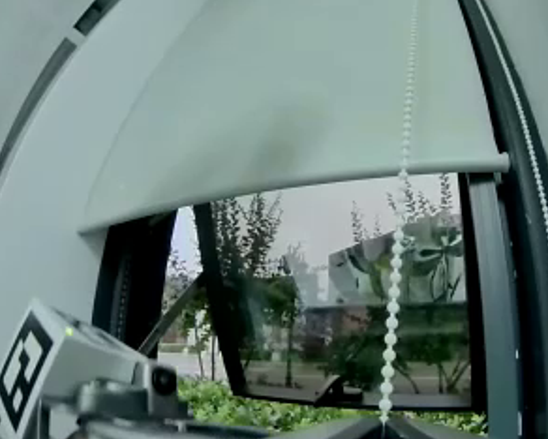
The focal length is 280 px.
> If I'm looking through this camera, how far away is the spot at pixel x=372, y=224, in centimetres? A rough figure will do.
From where the picture was taken, the spot at pixel x=372, y=224 is about 57cm away.
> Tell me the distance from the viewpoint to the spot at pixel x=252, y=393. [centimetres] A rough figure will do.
The spot at pixel x=252, y=393 is at a depth of 69cm.
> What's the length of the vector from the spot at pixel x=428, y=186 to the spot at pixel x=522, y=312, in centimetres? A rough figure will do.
The actual distance between the spot at pixel x=428, y=186 and the spot at pixel x=522, y=312 is close to 37cm.
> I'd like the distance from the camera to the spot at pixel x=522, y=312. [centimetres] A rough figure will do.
The distance from the camera to the spot at pixel x=522, y=312 is 19cm.
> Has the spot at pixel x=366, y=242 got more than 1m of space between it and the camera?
No
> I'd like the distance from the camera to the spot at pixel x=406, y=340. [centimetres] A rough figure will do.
The camera is separated from the spot at pixel x=406, y=340 by 50cm.
